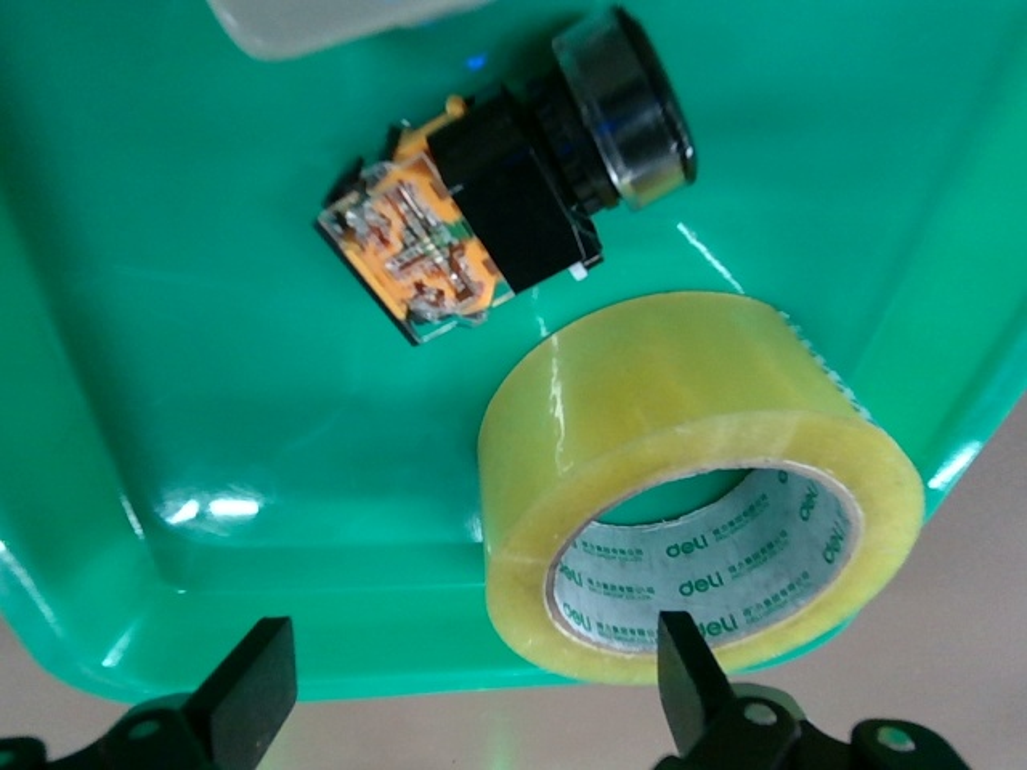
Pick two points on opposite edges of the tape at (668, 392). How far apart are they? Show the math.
True size ≈ 10.1 cm
Edges: (484, 501), (913, 468)
Size in pixels = sqrt((913 - 484)^2 + (501 - 468)^2) = 430 px
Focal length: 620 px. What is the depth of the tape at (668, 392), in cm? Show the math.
Distance = focal length * true size / size in pixels = 620 * 10.1 / 430 = 14.6 cm
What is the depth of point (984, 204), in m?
0.15
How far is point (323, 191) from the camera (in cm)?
13.4
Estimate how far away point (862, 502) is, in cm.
14.7
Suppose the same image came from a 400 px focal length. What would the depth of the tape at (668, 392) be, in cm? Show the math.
Distance = focal length * true size / size in pixels = 400 * 10.1 / 430 = 9.4 cm
